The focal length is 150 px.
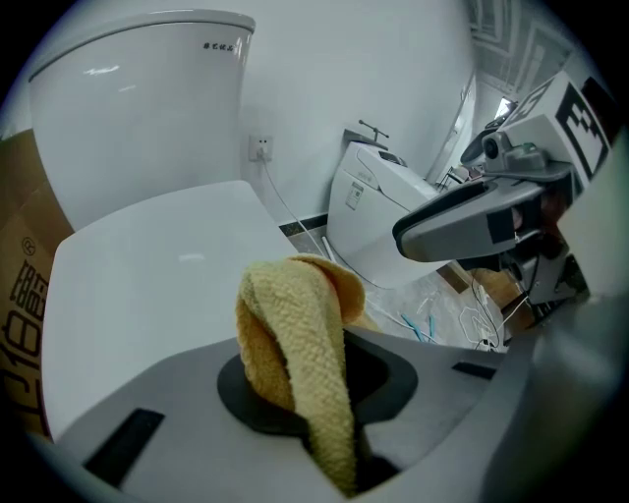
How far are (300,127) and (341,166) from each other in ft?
0.838

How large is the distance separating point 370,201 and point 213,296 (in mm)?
566

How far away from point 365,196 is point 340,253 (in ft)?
1.168

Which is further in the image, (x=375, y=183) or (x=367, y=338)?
(x=375, y=183)

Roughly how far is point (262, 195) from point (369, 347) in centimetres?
60.8

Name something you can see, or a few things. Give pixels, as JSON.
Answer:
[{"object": "cloth", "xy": [294, 334]}]

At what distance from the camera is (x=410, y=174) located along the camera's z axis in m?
0.536

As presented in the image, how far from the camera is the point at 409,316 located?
643mm

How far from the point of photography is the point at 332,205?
726 millimetres

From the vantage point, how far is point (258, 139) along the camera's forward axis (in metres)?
0.391

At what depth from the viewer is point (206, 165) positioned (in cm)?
20.3

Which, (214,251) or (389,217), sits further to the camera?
(389,217)

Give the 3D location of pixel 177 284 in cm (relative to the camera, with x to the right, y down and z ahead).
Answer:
(-13.1, 3.1, 11.0)

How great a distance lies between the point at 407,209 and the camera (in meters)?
0.448

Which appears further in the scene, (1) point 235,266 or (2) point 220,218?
(2) point 220,218

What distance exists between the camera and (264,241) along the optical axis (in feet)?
0.566

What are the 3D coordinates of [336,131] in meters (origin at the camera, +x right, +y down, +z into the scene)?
(0.094, -0.527, 0.537)

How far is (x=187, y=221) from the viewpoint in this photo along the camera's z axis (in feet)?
0.493
